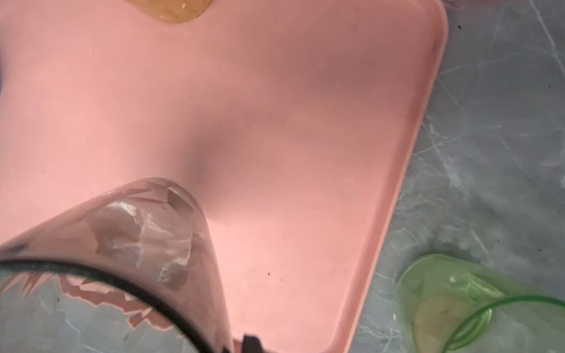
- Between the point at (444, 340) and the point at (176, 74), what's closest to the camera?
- The point at (444, 340).
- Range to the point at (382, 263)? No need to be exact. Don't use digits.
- Twenty-eight centimetres.
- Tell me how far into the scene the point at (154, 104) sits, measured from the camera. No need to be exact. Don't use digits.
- Twenty-five centimetres.
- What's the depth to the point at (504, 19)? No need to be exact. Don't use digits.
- Twenty-six centimetres.
